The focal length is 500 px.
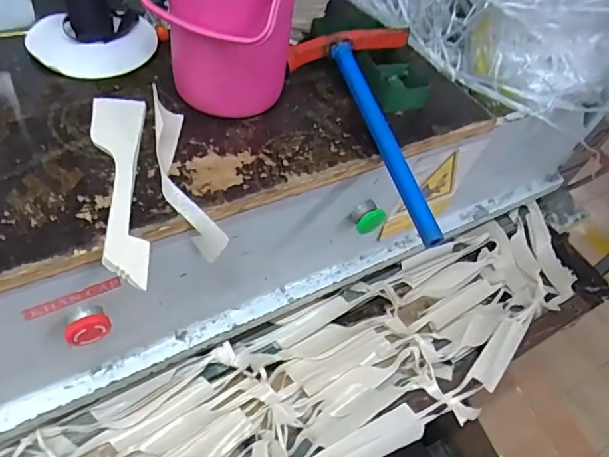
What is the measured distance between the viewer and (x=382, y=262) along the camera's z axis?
719 millimetres

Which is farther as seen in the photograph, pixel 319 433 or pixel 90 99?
pixel 319 433

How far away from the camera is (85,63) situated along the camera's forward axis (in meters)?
0.54

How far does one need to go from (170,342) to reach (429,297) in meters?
0.39

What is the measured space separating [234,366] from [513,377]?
117.8 cm

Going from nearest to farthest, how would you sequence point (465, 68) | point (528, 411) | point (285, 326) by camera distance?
point (285, 326), point (465, 68), point (528, 411)

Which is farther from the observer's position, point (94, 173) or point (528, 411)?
point (528, 411)

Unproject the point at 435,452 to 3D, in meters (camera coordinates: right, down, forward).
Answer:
(0.411, 0.703, 1.559)

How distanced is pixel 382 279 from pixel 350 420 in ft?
0.73

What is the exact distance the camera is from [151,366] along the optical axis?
1.852 feet

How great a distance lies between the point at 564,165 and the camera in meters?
0.94

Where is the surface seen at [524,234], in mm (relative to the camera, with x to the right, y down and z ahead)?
(391, 11, 883)

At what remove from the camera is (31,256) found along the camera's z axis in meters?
0.38

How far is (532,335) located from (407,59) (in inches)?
17.02

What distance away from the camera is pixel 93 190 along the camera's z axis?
429 millimetres

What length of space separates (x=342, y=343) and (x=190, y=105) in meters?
0.37

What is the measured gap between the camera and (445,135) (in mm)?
574

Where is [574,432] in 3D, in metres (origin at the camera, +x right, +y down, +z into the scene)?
(0.792, 0.599, 1.459)

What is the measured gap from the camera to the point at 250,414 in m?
0.60

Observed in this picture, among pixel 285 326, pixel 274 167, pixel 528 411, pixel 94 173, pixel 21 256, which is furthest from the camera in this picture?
pixel 528 411

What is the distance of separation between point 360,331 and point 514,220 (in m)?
0.39

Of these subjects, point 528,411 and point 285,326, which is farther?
point 528,411

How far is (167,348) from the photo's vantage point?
0.57m
